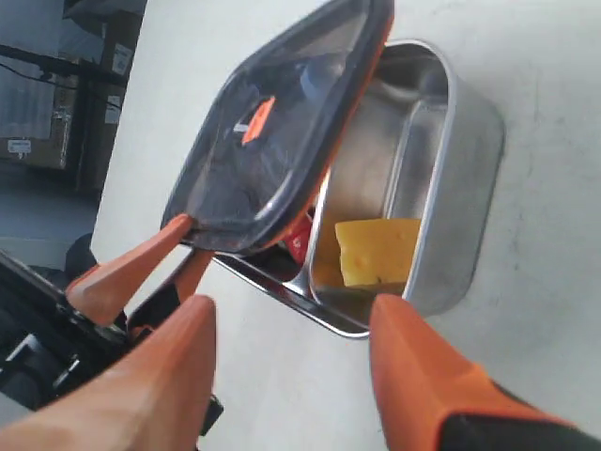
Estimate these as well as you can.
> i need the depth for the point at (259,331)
It's about 39.4 cm away.
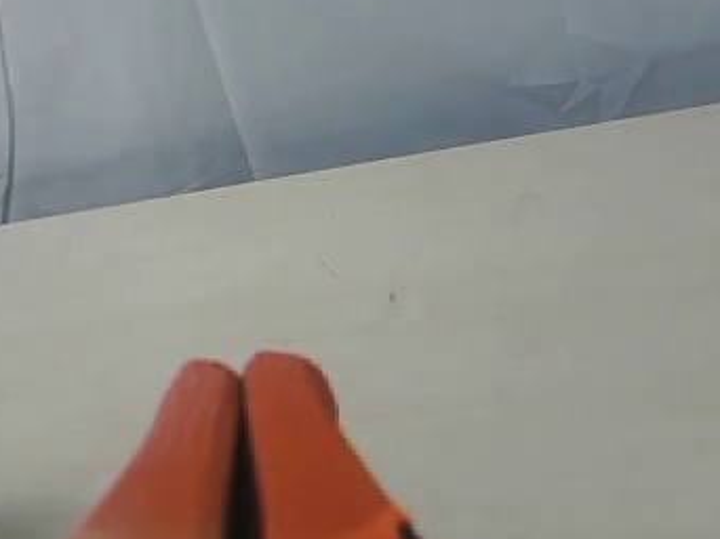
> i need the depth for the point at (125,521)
It's about 8.3 cm away.
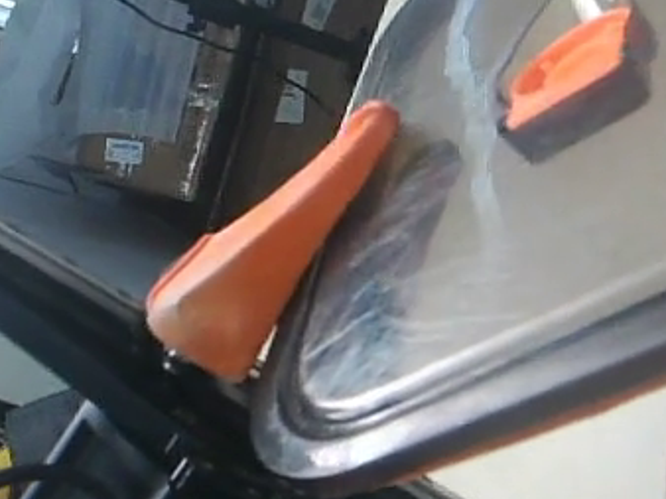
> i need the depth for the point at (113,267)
It's about 190.7 cm away.
